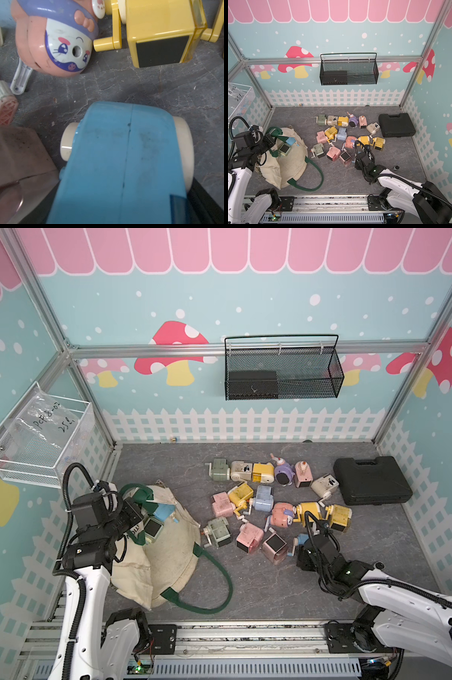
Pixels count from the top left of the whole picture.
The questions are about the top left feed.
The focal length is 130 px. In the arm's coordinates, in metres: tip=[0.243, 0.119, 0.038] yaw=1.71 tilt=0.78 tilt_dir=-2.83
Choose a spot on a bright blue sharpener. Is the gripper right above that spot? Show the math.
Bright blue sharpener: at (123, 161)
Spot straight below the gripper: (130, 178)
Error right in the picture ≈ 0.003 m
Error up in the picture ≈ 0.014 m
Picture right, in the arm's axes = (cos(yaw), sin(yaw)) = (cos(1.71), sin(1.71)) = (-0.139, 0.990)
Picture up, in the arm's axes = (-sin(yaw), cos(yaw)) = (-0.990, -0.139)
Move = error right × picture right + error up × picture up = 0.003 × (-0.139, 0.990) + 0.014 × (-0.990, -0.139) = (-0.014, 0.001) m
Target = tip + move = (0.243, 0.119) + (-0.014, 0.001) = (0.229, 0.120) m
Length of the move = √((-0.014)² + 0.001²) = 0.014 m
Lined up (within 0.02 m)? 0.014 < 0.02, so yes
